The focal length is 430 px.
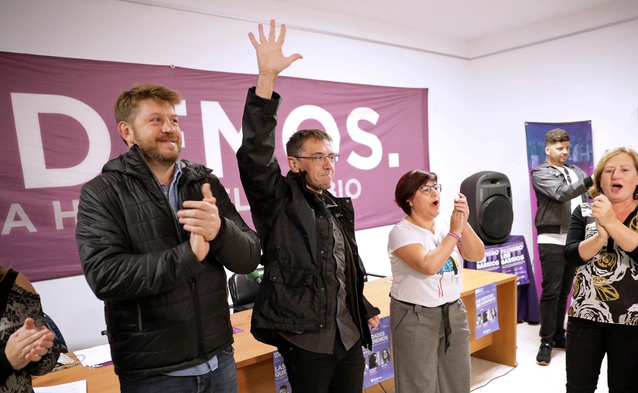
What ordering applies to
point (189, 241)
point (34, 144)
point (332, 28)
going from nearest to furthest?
point (189, 241), point (34, 144), point (332, 28)

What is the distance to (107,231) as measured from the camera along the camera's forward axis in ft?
3.87

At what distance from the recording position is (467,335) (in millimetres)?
2031

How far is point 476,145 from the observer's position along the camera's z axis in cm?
534

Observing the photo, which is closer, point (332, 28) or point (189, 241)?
point (189, 241)

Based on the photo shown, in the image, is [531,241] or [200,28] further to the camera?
[531,241]

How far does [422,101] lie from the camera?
474cm

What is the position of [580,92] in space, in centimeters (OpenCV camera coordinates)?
(269, -107, 447)

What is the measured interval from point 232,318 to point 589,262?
6.12ft

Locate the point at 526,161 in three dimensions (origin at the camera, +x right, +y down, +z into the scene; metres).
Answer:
(2.34, -0.40, 4.88)

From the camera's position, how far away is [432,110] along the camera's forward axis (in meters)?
4.90

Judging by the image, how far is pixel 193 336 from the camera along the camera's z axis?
4.06 ft

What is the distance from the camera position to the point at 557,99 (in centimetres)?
463

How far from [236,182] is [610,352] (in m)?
2.58

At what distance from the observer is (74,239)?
2724 millimetres

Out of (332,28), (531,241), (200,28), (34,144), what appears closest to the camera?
(34,144)

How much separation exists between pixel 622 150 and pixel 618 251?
0.47 metres

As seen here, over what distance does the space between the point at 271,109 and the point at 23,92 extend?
6.45 feet

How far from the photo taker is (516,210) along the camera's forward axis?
4988mm

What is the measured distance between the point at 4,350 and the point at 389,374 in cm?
184

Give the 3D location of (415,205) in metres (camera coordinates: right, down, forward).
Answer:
(0.46, 0.04, 2.08)

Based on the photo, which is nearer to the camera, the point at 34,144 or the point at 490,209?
the point at 34,144

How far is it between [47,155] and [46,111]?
10.4 inches
